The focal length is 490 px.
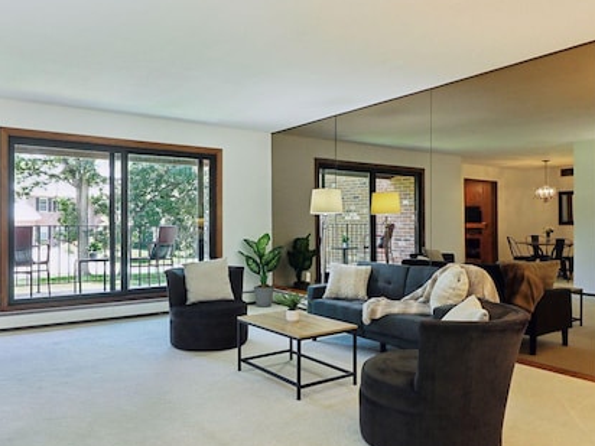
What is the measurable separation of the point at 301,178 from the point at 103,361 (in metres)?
4.26

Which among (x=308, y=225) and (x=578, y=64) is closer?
(x=578, y=64)

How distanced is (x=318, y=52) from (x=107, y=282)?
4121 mm

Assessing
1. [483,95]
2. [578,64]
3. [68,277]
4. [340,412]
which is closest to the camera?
[340,412]

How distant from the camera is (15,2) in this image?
10.7ft

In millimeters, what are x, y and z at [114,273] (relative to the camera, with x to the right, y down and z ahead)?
(-2419, 674, 6473)

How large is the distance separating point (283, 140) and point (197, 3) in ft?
14.9

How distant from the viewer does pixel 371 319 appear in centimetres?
446

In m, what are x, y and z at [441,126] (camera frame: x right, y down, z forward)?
(1.56, -1.05, 5.38)

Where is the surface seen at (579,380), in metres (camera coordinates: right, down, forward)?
(2.24, 1.25, 3.83)

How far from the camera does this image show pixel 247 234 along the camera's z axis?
7551mm

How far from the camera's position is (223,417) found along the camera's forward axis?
3051mm

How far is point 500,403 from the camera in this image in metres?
2.49

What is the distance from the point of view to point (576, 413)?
3.13 m

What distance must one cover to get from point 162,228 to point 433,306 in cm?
406

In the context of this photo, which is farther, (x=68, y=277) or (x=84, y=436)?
(x=68, y=277)

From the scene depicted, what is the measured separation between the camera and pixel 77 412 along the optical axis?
3171 millimetres

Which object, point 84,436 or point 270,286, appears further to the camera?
point 270,286

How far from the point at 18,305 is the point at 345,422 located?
4517 mm

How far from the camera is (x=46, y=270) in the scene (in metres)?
6.08

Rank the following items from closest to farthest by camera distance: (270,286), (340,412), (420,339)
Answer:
(420,339) → (340,412) → (270,286)

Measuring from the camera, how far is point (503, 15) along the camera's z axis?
3.48 meters

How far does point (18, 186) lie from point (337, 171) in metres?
4.09
